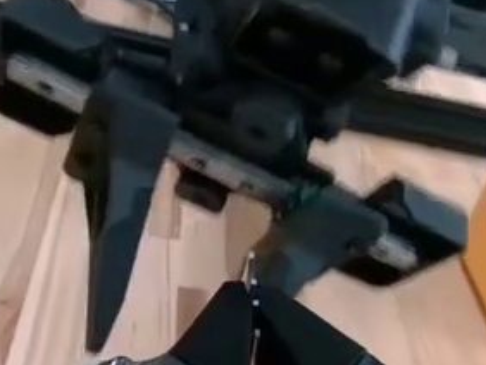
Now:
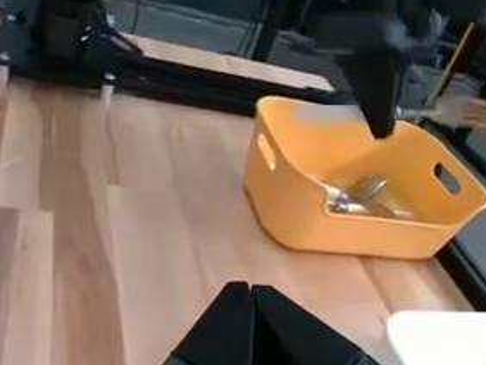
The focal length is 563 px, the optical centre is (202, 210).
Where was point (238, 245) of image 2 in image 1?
[462, 344]
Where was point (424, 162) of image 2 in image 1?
out of view
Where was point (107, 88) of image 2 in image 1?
hidden
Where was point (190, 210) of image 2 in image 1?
[399, 291]
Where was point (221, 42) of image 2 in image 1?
hidden
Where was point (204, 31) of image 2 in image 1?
hidden
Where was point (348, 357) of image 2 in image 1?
on the gripper
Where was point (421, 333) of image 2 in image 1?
out of view
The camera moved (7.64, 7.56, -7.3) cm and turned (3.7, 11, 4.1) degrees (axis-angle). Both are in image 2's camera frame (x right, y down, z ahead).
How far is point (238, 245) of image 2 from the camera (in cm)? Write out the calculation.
Match in image 1: (462, 344)
Lens distortion: small
Without the rotation = (462, 344) rotated by (-3.7, -11, -4.1) degrees = (353, 358)
Disparity in x = 353 - 238 = 115 px
Pixels from centre = 353 - 202 = 151 px
Depth = (focal length * move right - pixels from centre * move ahead) / disparity = (563 * 7.64 - 151 * (-7.3)) / 115 = (4301.32 - (-1102.3)) / 115 = 5403.62 / 115 = 47.0 cm
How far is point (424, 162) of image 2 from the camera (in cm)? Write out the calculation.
Match in image 1: out of view, so can't triangulate
Estimated depth ≈ 56.8 cm
